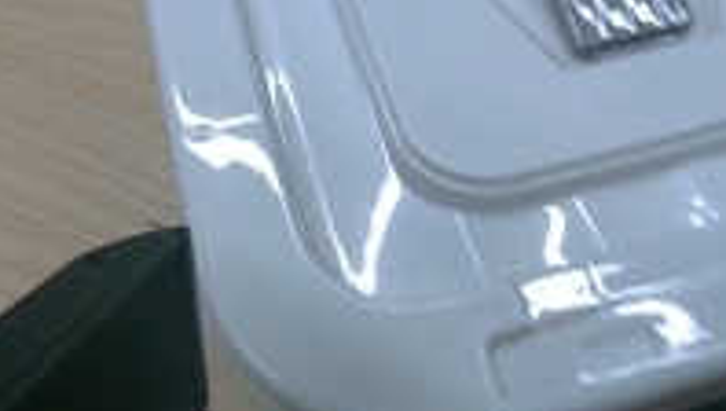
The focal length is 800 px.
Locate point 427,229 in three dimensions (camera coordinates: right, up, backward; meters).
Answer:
(0.011, -0.004, -0.132)

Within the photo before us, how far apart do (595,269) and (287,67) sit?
0.07 metres

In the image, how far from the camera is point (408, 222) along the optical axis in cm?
13.3

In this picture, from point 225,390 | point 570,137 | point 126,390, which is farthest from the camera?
point 225,390

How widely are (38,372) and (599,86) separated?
0.10m

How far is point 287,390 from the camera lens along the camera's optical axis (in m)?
0.12

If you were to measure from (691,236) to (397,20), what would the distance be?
68mm

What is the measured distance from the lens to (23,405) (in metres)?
0.07

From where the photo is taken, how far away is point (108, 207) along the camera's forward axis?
0.975 ft

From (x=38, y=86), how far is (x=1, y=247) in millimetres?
71

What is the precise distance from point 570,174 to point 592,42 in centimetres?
2.8

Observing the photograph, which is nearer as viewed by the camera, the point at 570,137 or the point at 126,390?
the point at 126,390

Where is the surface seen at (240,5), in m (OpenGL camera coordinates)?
(-0.023, 0.038, -0.158)

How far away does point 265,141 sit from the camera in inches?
5.56

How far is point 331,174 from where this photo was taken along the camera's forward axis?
138 mm

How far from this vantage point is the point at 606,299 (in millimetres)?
119

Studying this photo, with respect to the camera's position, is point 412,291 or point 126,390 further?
point 412,291

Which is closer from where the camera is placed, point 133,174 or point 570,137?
point 570,137

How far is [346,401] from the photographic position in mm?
116

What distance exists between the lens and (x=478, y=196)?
0.432 feet

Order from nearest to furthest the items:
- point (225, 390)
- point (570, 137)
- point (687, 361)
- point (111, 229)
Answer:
point (687, 361) < point (570, 137) < point (225, 390) < point (111, 229)

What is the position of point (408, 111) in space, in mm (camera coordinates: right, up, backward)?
(9, 16, -141)
